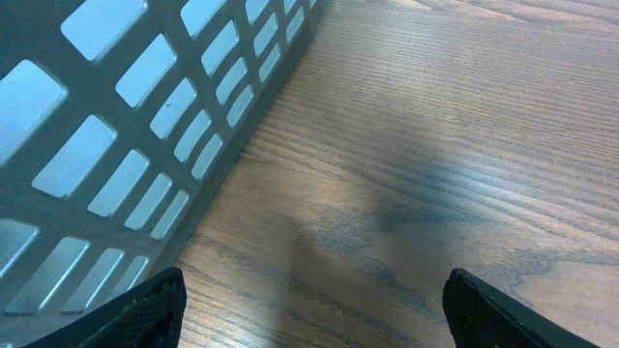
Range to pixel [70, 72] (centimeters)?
Approx. 9.2 cm

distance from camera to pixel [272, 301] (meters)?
Approx. 0.180 m

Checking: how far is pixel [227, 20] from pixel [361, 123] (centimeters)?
Approx. 11.2 cm

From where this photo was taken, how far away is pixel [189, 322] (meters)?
Approx. 0.179 m

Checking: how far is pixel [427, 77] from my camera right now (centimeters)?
Approx. 23.7 cm

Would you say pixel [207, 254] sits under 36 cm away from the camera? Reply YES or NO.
YES

